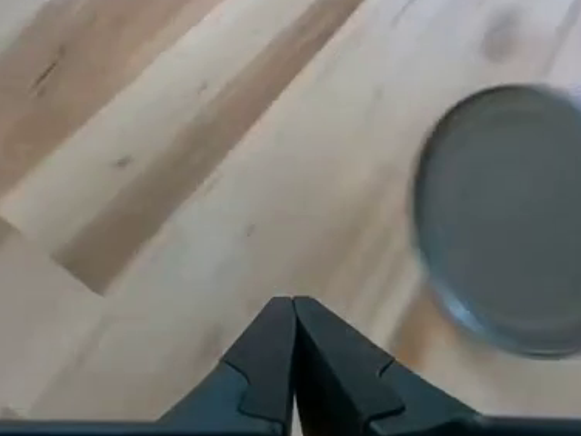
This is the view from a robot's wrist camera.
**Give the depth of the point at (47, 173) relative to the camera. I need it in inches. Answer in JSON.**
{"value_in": 6}

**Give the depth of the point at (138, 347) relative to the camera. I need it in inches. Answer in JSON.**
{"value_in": 6}

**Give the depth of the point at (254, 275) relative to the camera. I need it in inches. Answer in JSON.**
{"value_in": 7}

